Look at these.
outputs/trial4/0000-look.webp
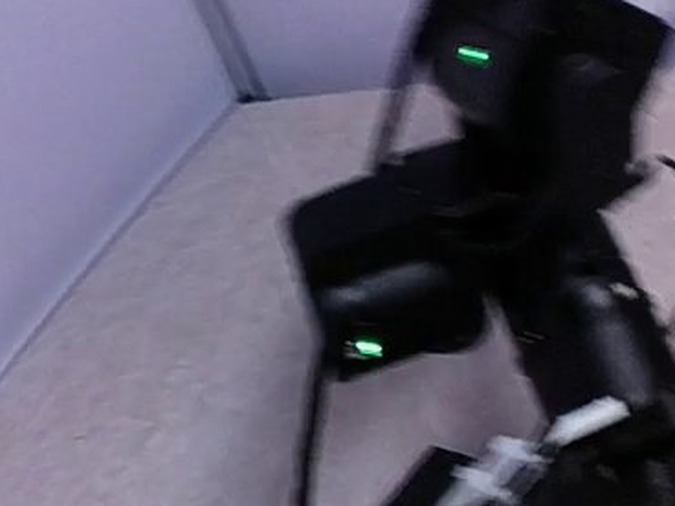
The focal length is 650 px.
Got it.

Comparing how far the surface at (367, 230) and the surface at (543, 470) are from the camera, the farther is the surface at (367, 230).
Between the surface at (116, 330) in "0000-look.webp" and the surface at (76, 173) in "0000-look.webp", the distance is 21 centimetres.
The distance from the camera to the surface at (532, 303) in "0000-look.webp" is 23 centimetres.
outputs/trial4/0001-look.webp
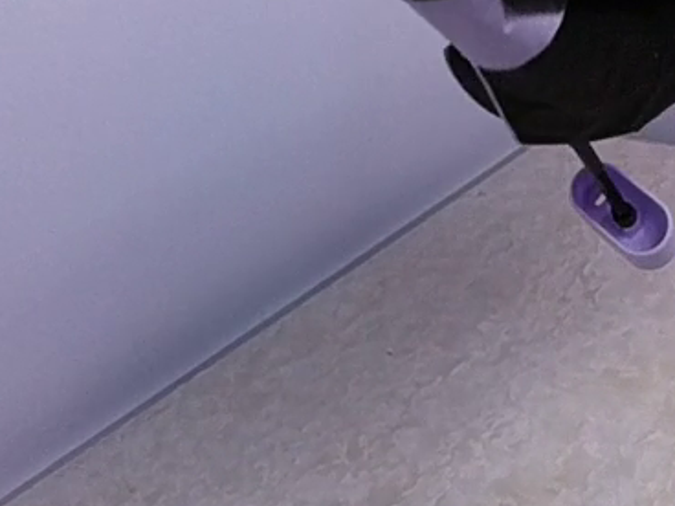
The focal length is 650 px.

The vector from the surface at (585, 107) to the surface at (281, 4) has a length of 54 centimetres.
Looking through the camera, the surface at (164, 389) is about 65 centimetres away.
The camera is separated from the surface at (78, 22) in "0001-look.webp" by 53 centimetres.
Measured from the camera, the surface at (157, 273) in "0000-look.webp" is 57 centimetres away.
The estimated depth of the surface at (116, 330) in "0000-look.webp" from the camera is 53 centimetres.
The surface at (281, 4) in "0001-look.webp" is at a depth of 64 centimetres.
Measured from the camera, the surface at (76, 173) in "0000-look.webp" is 65 centimetres away.
